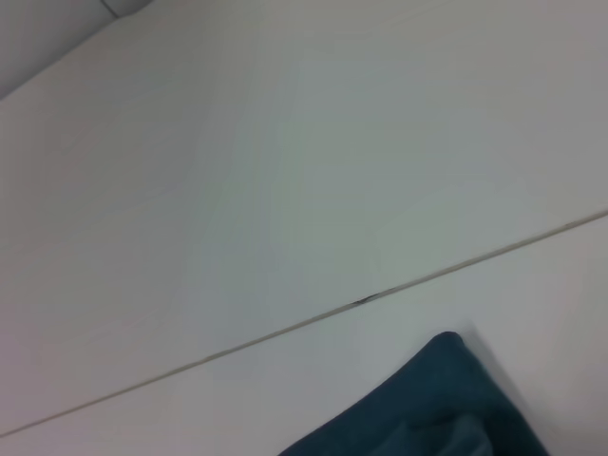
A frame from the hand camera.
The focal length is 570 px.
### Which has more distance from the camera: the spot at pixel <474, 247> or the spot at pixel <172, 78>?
The spot at pixel <172, 78>

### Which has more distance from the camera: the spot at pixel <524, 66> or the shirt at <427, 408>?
The spot at pixel <524, 66>

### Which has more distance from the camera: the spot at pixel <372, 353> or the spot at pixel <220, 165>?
The spot at pixel <220, 165>

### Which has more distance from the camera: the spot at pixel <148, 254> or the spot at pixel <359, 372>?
The spot at pixel <148, 254>

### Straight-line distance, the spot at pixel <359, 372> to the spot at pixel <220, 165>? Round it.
Approximately 0.24 meters

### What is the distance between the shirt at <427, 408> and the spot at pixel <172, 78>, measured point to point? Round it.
Approximately 0.47 meters

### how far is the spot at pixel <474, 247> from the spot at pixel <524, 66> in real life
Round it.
Approximately 0.13 meters

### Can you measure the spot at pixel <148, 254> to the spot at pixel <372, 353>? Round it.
Approximately 0.24 meters

